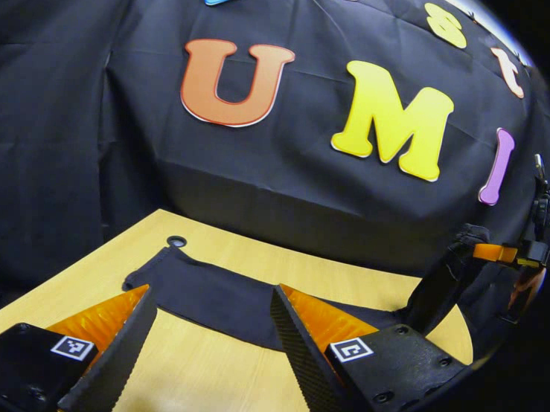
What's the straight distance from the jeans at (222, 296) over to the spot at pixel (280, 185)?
35.9 centimetres
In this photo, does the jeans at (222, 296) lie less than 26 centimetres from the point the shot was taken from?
no
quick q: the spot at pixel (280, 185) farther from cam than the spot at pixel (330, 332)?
yes
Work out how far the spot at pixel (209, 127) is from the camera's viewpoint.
60.7 centimetres
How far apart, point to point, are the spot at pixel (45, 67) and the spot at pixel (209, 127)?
56.0 centimetres
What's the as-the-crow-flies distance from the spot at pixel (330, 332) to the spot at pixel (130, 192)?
81.7 centimetres
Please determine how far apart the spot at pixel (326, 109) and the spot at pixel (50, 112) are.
79.2 centimetres
